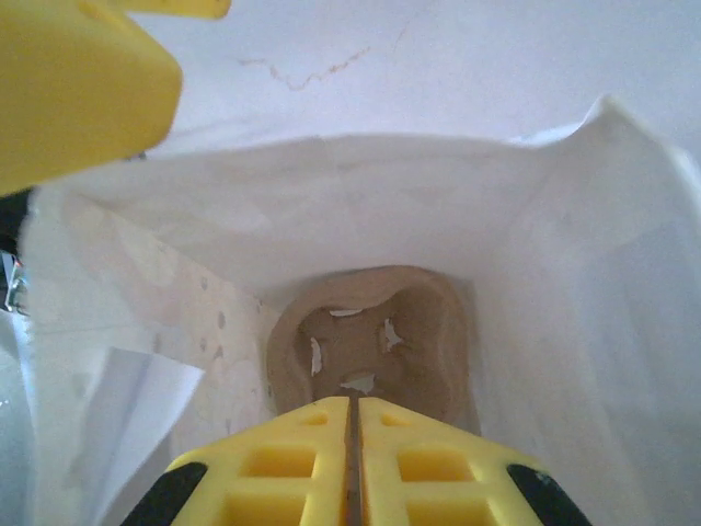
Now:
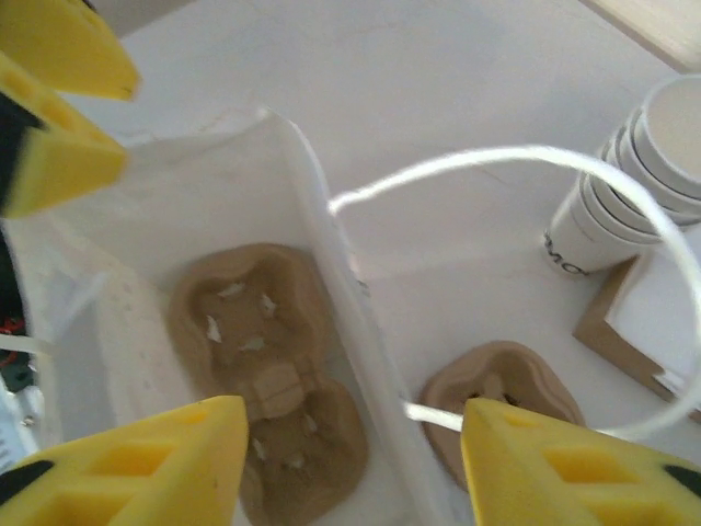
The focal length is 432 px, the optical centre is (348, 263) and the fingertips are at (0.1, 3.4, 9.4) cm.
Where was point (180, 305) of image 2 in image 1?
[286, 339]
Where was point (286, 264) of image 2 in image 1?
[436, 300]
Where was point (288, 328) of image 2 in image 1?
[411, 373]
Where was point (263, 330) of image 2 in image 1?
[376, 367]
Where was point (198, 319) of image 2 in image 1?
[303, 353]
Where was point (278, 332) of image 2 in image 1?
[395, 373]
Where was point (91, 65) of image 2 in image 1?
out of view
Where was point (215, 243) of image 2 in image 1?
[350, 261]
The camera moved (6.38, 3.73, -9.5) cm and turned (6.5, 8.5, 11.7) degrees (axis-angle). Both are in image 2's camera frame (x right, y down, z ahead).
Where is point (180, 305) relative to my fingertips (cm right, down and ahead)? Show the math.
Same point in image 1: (286, 339)
Lens distortion: small
With the camera's turn undone = (286, 339) rotated by (-6.5, -8.5, -11.7) degrees = (239, 412)
Disparity in y = 412 - 305 = 107 px
Pixels from centre = 412 - 263 = 149 px
Depth = (focal length * move down - pixels from centre * move ahead) / disparity = (432 * 3.73 - 149 * (-9.5)) / 107 = (1611.36 - (-1415.5)) / 107 = 3026.86 / 107 = 28.3 cm
Right of the camera = (x - centre x) * depth / focal length = (180 - 348) * 28.3 / 432 = -11.0 cm
Down from the camera = (y - centre y) * depth / focal length = (305 - 263) * 28.3 / 432 = 2.8 cm
Offset = (right, down, depth) - fingertips = (-11.0, 2.8, 28.3) - (0.1, 3.4, 9.4) = (-11.1, -0.6, 18.9) cm
Between the fingers? no
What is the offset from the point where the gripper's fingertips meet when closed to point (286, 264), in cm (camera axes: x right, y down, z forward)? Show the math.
Same point in image 1: (436, 300)
Lens distortion: small
With the camera's turn undone = (436, 300) rotated by (-6.5, -8.5, -11.7) degrees = (382, 336)
Disparity in x = 382 - 286 = 96 px
Pixels from centre = 382 - 348 = 34 px
Depth = (focal length * move right - pixels from centre * move ahead) / disparity = (432 * 6.38 - 34 * (-9.5)) / 96 = (2756.16 - (-323)) / 96 = 3079.16 / 96 = 32.1 cm
Right of the camera = (x - centre x) * depth / focal length = (286 - 348) * 32.1 / 432 = -4.6 cm
Down from the camera = (y - centre y) * depth / focal length = (264 - 263) * 32.1 / 432 = 0.1 cm
Offset = (right, down, depth) - fingertips = (-4.6, 0.1, 32.1) - (0.1, 3.4, 9.4) = (-4.7, -3.3, 22.7) cm
Between the fingers? no
